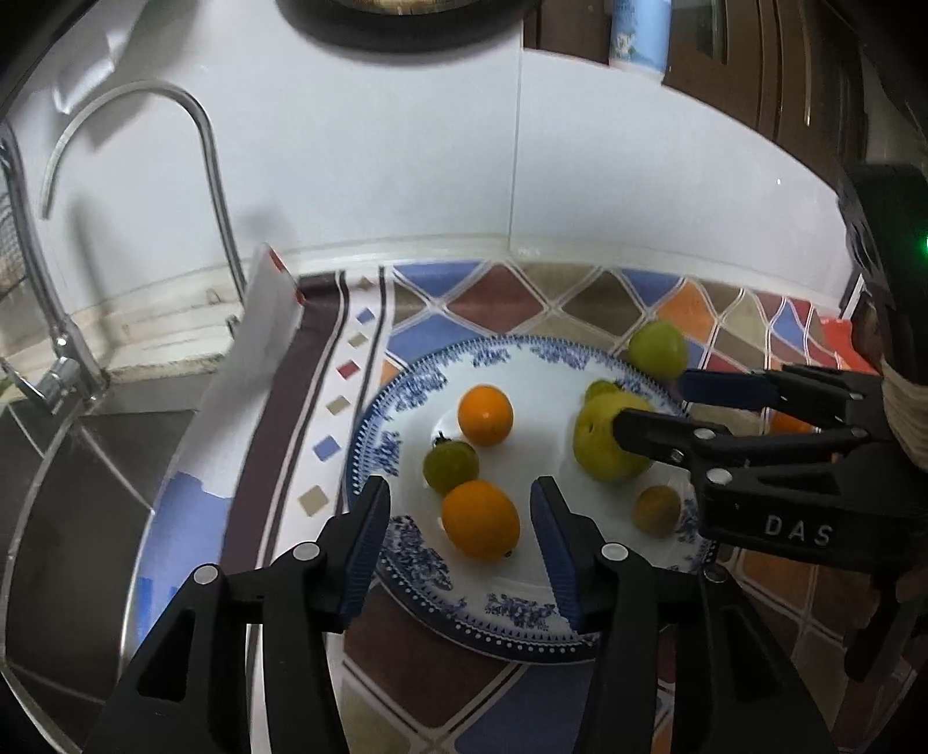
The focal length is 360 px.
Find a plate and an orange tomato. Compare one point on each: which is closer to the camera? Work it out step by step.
Plate: pixel (494, 608), depth ≈ 12.9 cm
Orange tomato: pixel (485, 409), depth ≈ 19.1 cm
Comparison: 12.9 < 19.1
Closer: plate
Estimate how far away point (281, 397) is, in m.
0.234
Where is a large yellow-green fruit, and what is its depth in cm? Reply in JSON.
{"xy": [597, 451], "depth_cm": 16.7}
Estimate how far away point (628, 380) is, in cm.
23.7
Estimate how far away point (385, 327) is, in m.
0.299
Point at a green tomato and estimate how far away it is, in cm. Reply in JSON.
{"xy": [659, 352], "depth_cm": 22.8}
